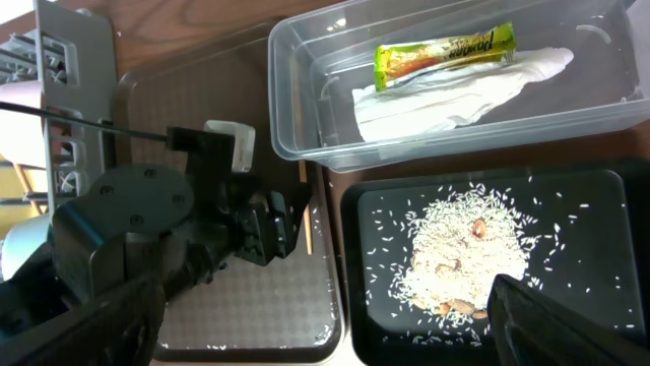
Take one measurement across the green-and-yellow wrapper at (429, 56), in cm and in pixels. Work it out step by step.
True size ~ 13.1 cm
Endpoints: (375, 69), (514, 37)
Apparent size = sqrt((514 - 375)**2 + (69 - 37)**2) = 143 px
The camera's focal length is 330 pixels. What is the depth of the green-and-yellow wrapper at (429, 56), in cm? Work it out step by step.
Distance = focal length * true size / apparent size = 330 * 13.1 / 143 = 30.2 cm
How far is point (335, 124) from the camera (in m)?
0.378
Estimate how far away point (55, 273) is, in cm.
22.2
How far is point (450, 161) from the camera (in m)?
0.342
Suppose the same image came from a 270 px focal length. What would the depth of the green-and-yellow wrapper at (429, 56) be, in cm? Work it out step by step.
Distance = focal length * true size / apparent size = 270 * 13.1 / 143 = 24.7 cm
